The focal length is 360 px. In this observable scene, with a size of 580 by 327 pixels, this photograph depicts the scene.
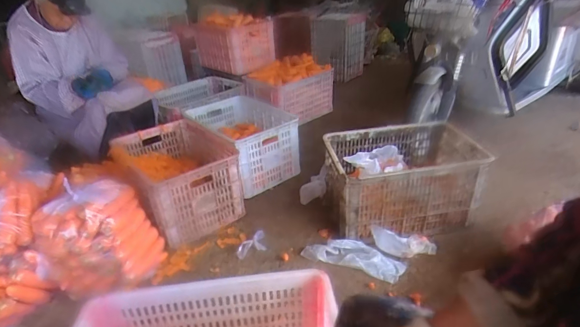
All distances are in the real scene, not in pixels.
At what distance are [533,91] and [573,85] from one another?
56.7cm

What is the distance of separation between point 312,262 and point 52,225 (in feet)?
2.806

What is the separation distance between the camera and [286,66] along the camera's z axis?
2.244m

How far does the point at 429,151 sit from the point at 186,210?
42.99 inches

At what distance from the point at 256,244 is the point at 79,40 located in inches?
48.71

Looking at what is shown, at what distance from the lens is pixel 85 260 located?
3.717 ft

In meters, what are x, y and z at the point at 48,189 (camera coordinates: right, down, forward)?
(-0.968, 0.104, 1.443)

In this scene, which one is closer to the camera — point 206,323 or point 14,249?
point 206,323

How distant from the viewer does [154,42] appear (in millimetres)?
2556

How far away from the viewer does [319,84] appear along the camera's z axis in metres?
2.370

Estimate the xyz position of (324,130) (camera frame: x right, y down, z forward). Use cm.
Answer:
(25.0, -23.9, 257.6)

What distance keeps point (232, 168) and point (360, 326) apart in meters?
1.032

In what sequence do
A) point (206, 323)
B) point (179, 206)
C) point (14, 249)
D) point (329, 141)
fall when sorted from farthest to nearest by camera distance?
point (329, 141) → point (179, 206) → point (14, 249) → point (206, 323)

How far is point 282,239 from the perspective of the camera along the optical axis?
59.11 inches

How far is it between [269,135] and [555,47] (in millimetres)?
1564

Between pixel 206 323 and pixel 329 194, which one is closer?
pixel 206 323

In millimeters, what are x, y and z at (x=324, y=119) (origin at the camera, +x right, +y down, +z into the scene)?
(249, -315, 2605)

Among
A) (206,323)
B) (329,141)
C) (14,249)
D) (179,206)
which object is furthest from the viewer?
(329,141)

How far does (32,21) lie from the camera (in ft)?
5.012

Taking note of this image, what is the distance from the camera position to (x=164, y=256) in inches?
53.47

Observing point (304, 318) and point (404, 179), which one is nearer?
point (304, 318)

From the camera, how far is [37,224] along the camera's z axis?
1104 mm

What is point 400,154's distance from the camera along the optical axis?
1.618 m
